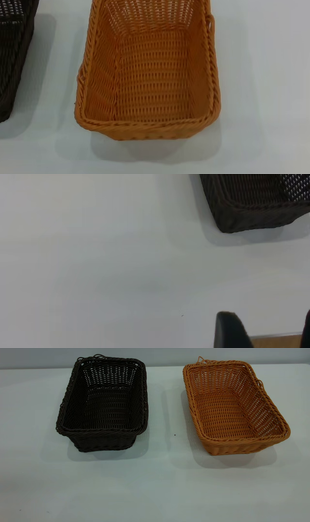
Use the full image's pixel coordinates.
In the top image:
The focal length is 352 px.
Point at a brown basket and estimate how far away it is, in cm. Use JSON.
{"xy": [149, 61], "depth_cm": 61.7}
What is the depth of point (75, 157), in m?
0.547
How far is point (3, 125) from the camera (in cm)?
60.0
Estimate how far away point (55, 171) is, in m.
0.538
